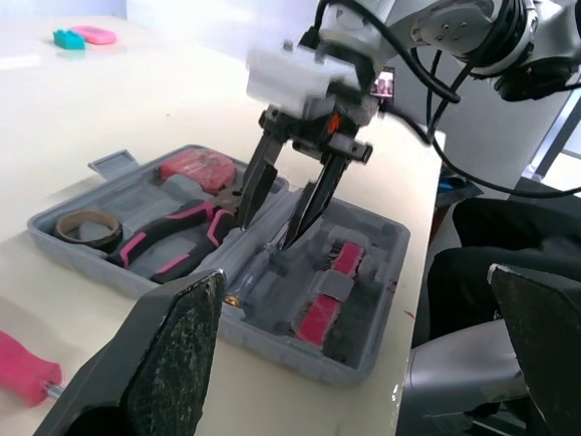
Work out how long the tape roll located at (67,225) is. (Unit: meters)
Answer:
approximately 0.045 m
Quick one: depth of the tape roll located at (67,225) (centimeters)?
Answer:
approximately 26.6 cm
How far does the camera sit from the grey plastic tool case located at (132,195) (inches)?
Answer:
approximately 12.5 in
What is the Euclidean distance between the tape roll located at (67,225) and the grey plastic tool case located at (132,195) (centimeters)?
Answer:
approximately 6.2 cm
